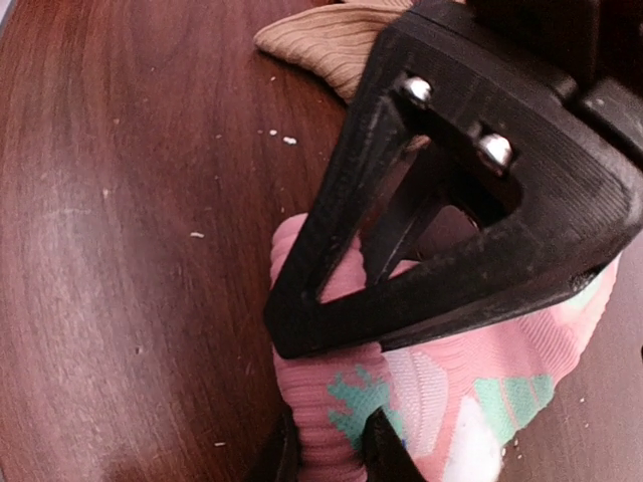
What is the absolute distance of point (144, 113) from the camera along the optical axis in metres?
0.11

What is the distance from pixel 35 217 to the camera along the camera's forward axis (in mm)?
81

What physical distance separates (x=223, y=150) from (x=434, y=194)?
0.07m

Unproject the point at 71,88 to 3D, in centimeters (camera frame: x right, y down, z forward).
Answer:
(-9.7, -5.7, 9.6)

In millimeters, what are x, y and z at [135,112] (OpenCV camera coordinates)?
(-69, -46, 104)

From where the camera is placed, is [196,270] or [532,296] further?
[196,270]

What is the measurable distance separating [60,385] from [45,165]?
7.1 centimetres

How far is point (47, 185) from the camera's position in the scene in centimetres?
8.5

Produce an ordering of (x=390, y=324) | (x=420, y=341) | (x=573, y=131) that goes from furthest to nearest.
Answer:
(x=420, y=341), (x=390, y=324), (x=573, y=131)

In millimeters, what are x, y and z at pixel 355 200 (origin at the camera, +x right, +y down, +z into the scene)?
(6, -8, 73)

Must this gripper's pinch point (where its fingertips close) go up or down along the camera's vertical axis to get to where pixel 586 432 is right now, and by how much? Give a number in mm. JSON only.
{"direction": "down", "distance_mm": 74}

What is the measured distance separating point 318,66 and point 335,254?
0.315 ft

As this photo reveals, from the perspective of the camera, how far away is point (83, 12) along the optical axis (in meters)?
0.10

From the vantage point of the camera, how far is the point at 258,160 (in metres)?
0.12

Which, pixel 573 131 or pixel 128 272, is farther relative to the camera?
pixel 128 272

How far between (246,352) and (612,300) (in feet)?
0.94

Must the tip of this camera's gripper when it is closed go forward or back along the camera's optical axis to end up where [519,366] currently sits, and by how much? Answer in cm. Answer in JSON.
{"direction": "forward", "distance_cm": 3.1}

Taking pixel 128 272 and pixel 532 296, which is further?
pixel 128 272

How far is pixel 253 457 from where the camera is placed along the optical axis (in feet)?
0.29

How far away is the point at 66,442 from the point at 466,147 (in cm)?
12.6

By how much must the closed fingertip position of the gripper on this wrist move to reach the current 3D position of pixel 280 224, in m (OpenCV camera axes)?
(-0.017, -0.059, 0.023)

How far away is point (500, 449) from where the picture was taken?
10.7 centimetres

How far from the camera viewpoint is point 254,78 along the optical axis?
12.9cm

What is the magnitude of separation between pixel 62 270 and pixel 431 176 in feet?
0.39

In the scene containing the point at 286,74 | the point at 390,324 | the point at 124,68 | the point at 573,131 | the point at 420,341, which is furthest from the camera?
the point at 286,74

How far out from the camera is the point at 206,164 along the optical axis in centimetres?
11.0

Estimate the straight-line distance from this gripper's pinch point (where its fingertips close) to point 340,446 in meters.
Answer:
0.01
